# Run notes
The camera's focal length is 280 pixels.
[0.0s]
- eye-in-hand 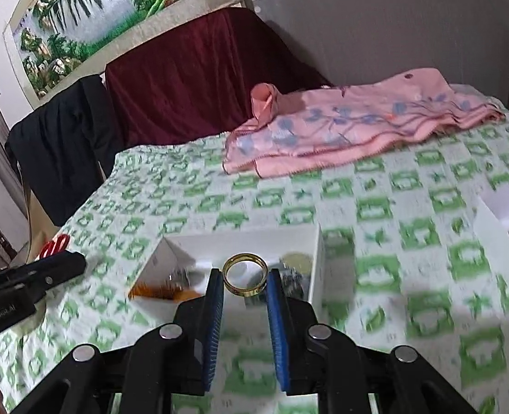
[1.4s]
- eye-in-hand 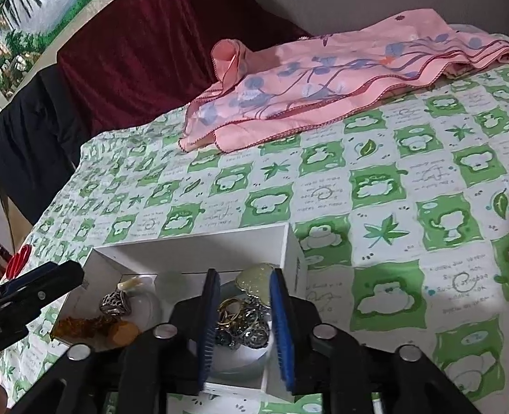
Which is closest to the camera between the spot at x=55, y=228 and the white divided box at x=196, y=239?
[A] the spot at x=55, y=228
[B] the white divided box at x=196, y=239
B
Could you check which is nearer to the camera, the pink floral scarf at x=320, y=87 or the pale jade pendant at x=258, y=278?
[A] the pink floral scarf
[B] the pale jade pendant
B
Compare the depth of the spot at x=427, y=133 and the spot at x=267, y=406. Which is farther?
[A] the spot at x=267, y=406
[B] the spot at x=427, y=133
B
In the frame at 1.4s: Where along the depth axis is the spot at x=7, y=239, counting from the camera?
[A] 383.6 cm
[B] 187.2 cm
B
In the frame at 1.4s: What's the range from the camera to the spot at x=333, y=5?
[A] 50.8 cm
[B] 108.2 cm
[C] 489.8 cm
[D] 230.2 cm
A
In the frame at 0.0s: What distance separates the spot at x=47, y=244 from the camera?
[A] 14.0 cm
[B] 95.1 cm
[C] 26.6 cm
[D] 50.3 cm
D
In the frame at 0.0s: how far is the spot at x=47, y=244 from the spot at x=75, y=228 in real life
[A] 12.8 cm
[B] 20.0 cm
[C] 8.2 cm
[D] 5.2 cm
C
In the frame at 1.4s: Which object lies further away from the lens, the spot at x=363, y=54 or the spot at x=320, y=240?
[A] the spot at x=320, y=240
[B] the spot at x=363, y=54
B
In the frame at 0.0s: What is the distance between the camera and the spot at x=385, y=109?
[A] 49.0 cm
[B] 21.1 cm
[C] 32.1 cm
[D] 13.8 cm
A
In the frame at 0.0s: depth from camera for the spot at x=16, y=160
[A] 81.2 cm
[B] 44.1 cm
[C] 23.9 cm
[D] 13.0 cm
A
